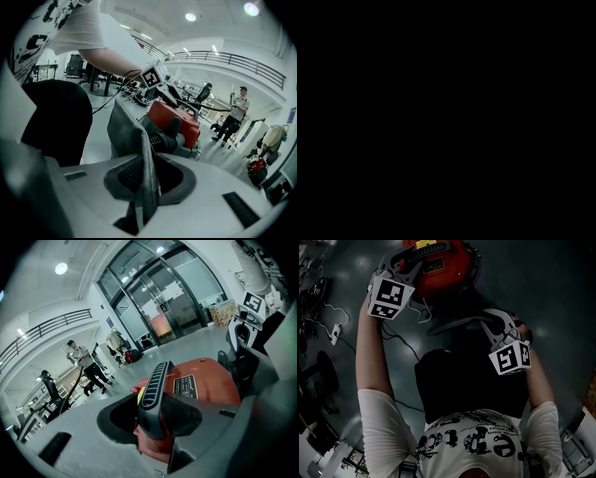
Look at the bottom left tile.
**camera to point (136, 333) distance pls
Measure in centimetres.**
Its depth is about 278.2 cm.

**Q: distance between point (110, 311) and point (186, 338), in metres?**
It's about 3.033 m.

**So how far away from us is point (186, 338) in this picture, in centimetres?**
I'd say 173.6 cm.

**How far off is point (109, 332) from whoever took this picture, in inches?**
Somewhere near 115.3 in.

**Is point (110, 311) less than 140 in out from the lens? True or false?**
True.

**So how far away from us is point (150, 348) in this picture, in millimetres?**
Close to 2803 mm.

